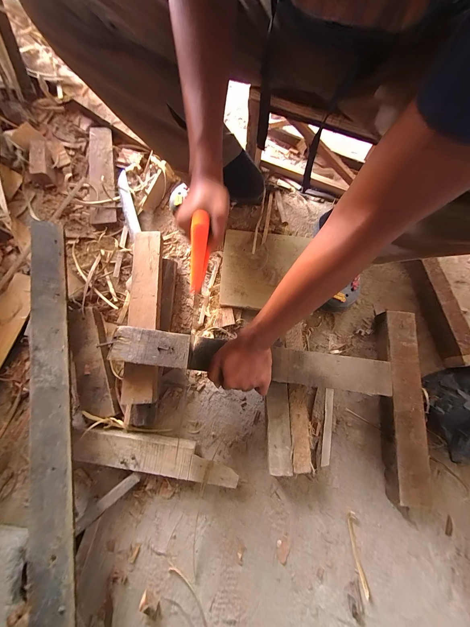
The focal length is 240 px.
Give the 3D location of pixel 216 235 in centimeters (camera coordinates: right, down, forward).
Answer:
(-2.7, -11.2, 34.1)

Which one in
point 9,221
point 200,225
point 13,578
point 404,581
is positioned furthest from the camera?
point 9,221

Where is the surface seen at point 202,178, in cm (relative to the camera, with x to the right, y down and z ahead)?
(-4.7, -19.3, 34.3)

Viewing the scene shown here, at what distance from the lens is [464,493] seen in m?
0.478

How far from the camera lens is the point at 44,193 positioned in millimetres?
670

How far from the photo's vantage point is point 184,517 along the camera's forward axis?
47.3 cm

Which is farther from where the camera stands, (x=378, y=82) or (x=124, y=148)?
(x=124, y=148)

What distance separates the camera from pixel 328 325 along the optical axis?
57.1cm

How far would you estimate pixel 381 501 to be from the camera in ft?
1.565

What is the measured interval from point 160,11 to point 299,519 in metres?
0.945

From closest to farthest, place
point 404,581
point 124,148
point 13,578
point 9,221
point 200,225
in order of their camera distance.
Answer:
point 200,225 < point 13,578 < point 404,581 < point 9,221 < point 124,148

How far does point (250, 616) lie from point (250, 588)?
3.9cm

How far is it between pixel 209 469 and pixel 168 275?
0.419m

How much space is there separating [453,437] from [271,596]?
0.455 metres

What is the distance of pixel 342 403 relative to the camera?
0.524 metres

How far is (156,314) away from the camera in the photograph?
19.81 inches

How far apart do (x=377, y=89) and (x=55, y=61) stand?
0.949 metres

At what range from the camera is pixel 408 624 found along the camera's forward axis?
0.427 metres

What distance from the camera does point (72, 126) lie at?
0.724 metres

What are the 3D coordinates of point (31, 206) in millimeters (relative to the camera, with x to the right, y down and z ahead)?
(-557, -293, 655)

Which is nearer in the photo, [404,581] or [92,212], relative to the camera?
[404,581]

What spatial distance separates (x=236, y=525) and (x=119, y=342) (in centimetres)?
42.1

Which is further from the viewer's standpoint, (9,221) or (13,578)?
(9,221)
